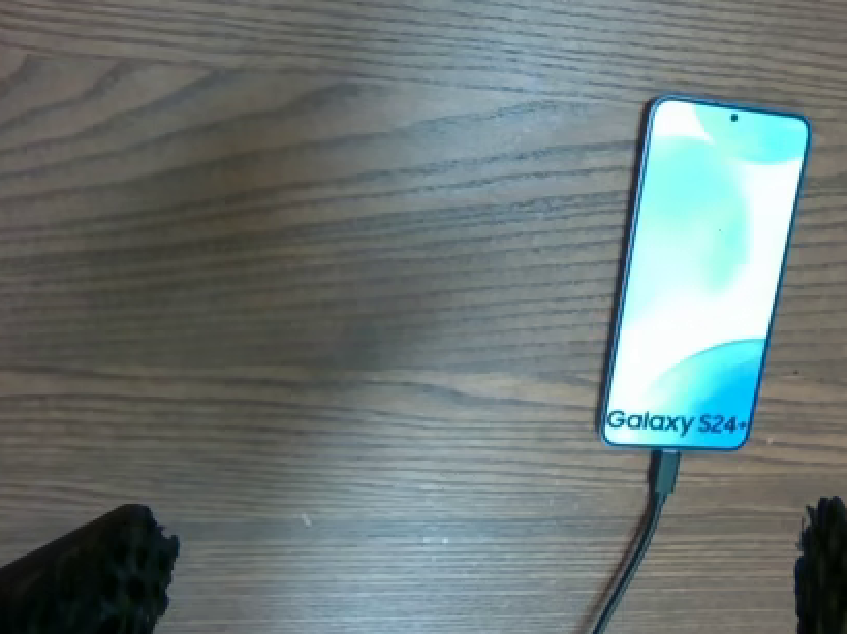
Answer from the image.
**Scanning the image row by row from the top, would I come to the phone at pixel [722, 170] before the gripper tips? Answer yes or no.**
Yes

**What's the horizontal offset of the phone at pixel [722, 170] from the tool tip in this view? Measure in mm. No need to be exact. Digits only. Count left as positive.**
-100

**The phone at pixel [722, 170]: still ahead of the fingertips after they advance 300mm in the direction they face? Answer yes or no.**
No

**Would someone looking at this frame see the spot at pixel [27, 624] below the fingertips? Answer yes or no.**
Yes

